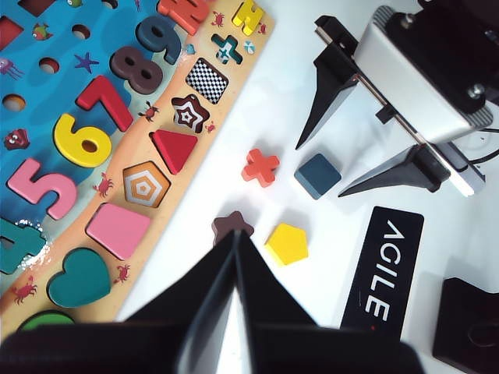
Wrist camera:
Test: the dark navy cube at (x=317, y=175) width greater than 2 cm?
yes

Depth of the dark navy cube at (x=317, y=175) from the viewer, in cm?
roughly 32.8 cm

